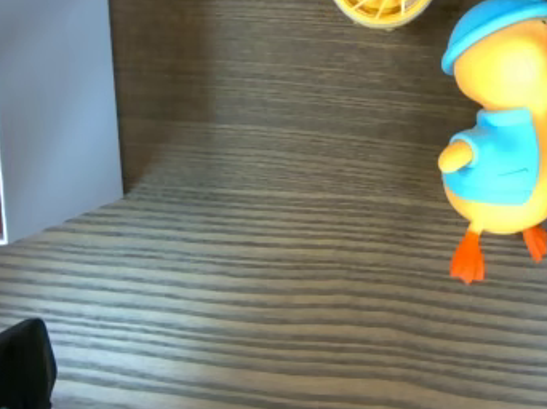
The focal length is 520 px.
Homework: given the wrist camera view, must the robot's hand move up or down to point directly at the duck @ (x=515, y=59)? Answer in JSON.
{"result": "up"}

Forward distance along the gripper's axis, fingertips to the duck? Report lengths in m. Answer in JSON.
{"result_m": 0.131}

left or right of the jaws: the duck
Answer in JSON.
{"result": "right"}

